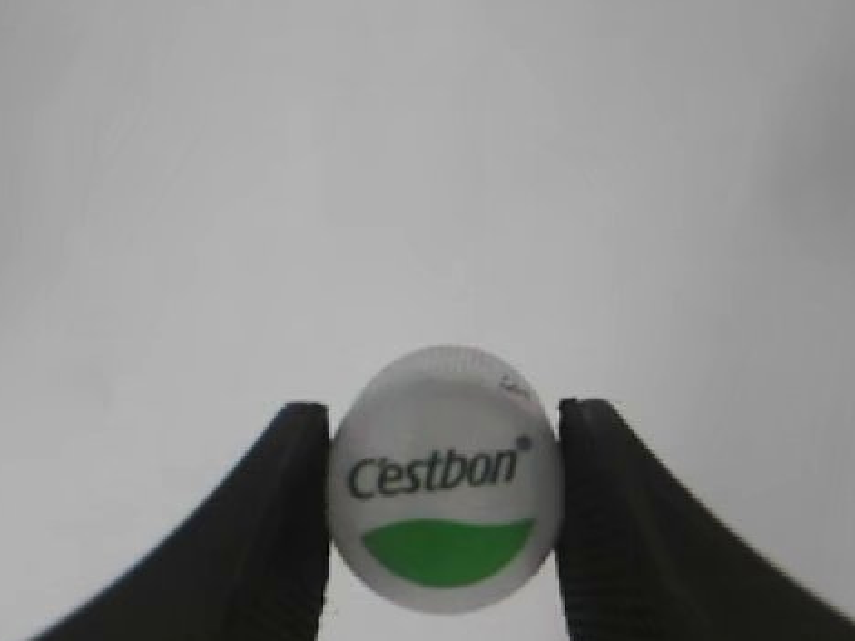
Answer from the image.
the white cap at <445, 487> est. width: 1 inch
